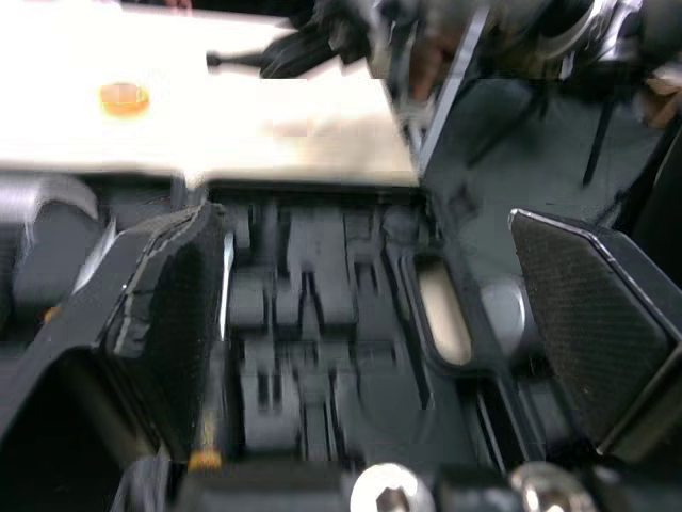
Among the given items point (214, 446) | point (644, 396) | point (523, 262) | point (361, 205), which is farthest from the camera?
point (361, 205)

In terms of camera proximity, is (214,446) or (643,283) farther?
(214,446)

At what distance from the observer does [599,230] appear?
76mm

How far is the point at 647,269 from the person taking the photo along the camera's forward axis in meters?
0.066

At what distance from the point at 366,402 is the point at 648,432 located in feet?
0.644

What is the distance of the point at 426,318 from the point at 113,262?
258 millimetres

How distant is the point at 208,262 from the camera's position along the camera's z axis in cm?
8.6

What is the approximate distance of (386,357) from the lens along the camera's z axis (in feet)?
0.883

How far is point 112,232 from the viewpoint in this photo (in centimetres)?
30.8

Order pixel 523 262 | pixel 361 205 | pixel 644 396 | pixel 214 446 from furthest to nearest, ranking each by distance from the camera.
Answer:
pixel 361 205
pixel 214 446
pixel 523 262
pixel 644 396

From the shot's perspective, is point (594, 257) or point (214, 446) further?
point (214, 446)

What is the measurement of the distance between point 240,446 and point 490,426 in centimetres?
14.6

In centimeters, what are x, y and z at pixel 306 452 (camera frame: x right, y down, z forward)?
(-1.8, 10.4, 21.9)

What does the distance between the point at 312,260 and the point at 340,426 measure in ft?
0.432

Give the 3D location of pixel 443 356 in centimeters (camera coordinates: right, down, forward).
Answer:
(6.8, 6.8, 27.9)

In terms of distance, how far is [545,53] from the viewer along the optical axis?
0.330m

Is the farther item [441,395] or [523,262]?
[441,395]

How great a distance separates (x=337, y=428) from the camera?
232 millimetres

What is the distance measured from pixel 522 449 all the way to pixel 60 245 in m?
0.328

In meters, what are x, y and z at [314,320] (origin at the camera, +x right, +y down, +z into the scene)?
(-0.017, 0.044, 0.281)

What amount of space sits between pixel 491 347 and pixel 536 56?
0.241 meters

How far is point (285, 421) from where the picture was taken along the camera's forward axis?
0.229 metres

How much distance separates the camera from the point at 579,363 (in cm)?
7.5
